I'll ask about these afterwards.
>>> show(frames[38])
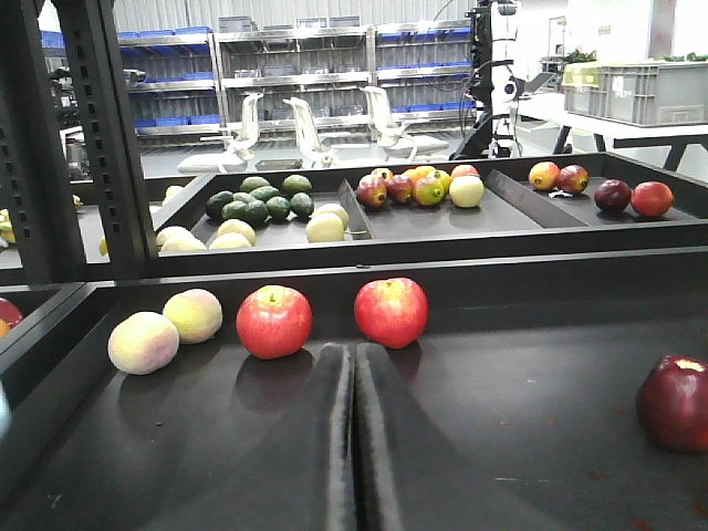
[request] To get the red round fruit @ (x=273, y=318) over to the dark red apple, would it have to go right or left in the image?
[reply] right
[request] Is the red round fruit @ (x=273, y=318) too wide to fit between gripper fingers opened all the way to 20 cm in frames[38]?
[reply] no
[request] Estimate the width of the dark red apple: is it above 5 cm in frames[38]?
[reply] yes
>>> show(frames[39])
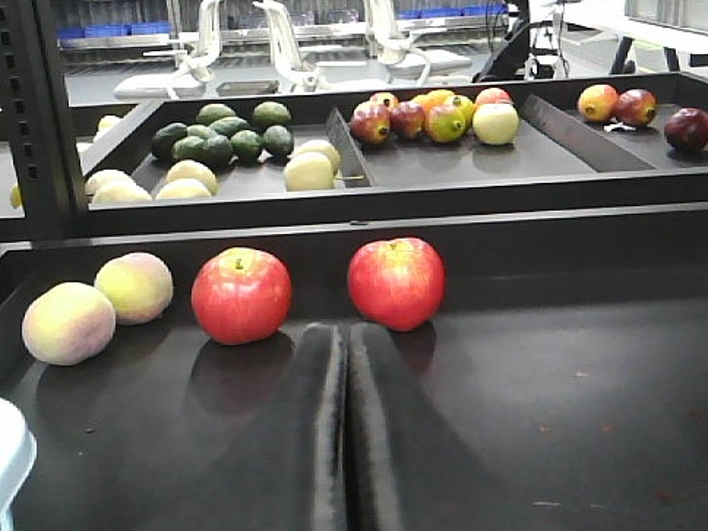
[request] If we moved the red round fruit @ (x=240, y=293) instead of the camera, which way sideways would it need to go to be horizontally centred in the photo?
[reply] right
